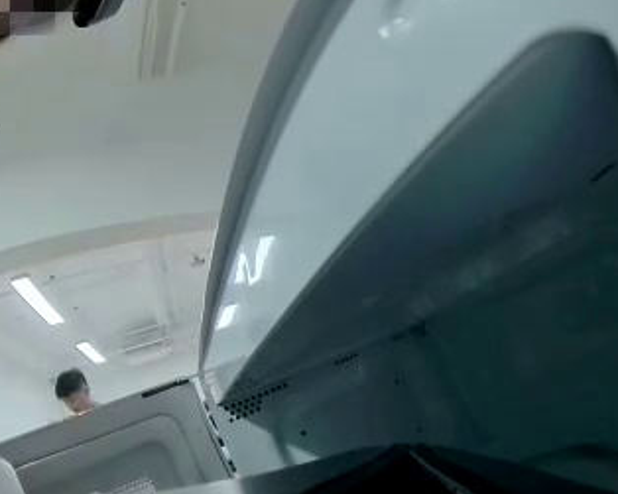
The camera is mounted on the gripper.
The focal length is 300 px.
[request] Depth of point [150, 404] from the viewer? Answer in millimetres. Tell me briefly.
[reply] Looking through the camera, point [150, 404] is about 221 mm away.
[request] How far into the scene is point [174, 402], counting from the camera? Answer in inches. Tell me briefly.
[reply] Point [174, 402] sits 8.9 in from the camera.
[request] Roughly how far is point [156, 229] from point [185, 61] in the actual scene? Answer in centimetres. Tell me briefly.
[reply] Point [156, 229] and point [185, 61] sit about 142.2 cm from each other.
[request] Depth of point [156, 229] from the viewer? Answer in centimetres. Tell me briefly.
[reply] Along the camera's viewing axis, point [156, 229] is 189.8 cm out.
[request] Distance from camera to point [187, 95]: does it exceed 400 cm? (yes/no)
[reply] No
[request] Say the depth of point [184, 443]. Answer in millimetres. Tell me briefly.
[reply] Point [184, 443] appears at a camera distance of 212 mm.
